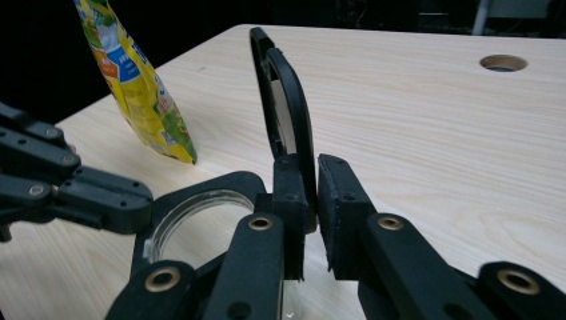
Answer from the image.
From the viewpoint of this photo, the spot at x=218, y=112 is 398 millimetres away.
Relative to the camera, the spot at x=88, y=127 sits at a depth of 436 millimetres.
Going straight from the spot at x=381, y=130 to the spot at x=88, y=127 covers 419 millimetres.
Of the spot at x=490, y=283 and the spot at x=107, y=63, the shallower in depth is the spot at x=490, y=283.
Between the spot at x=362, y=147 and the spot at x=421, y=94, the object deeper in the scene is the spot at x=421, y=94.
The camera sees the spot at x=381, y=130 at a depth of 309 millimetres.
